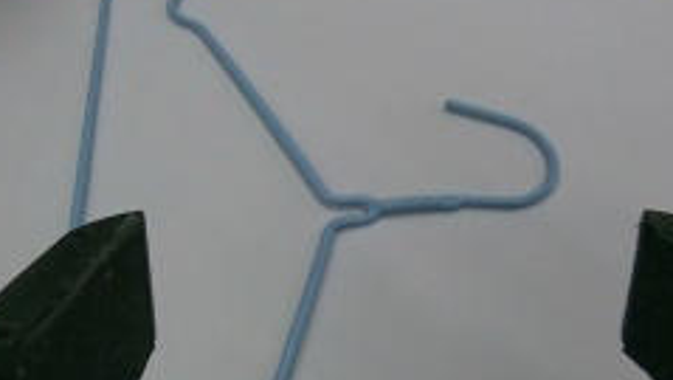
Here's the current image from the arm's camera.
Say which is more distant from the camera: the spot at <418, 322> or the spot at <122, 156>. Of the spot at <418, 322> and the spot at <122, 156>, the one farther from the camera is the spot at <122, 156>.
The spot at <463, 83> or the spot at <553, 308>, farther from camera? Of the spot at <463, 83> and the spot at <553, 308>, the camera is farther from the spot at <463, 83>.
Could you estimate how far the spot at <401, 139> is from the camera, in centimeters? As far as I can tell, the spot at <401, 139> is 26.1cm from the camera.
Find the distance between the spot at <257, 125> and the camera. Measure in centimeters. Seen from the camera, the spot at <257, 125> lies at a depth of 26.5cm.
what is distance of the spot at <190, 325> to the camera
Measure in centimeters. The depth of the spot at <190, 325> is 20.8cm.
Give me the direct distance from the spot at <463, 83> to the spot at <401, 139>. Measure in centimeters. The distance of the spot at <463, 83> from the spot at <401, 139> is about 4.6cm.
